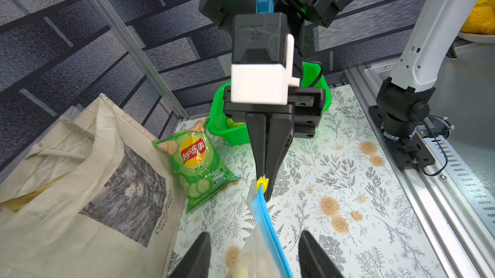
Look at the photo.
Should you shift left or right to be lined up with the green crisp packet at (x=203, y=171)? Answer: left
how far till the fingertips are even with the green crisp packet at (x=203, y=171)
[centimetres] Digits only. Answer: 32.5
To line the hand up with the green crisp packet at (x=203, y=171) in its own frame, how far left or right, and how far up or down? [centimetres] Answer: left by 12.7, then down by 20.6
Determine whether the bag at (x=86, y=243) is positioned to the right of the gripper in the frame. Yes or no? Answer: no
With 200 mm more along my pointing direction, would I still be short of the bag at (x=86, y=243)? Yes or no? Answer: no
